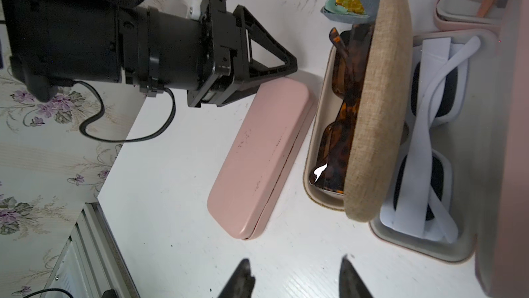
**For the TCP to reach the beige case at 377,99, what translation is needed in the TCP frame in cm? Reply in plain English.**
5.5 cm to the right, 4.8 cm up and 7.5 cm forward in the hand's frame.

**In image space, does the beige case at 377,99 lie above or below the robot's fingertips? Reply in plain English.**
The beige case at 377,99 appears above the robot's fingertips in the image.

